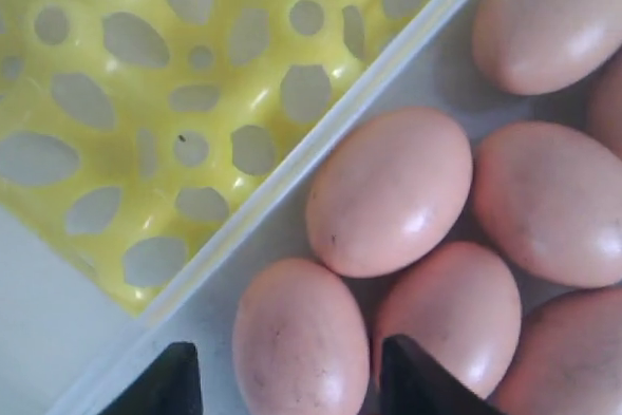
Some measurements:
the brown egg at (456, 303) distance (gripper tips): 5.9 centimeters
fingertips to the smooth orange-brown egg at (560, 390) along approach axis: 2.5 centimeters
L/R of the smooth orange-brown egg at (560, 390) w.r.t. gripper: Right
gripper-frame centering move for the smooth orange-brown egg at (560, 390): Right: 7.9 centimeters, down: 2.2 centimeters
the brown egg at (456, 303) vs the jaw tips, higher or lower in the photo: Higher
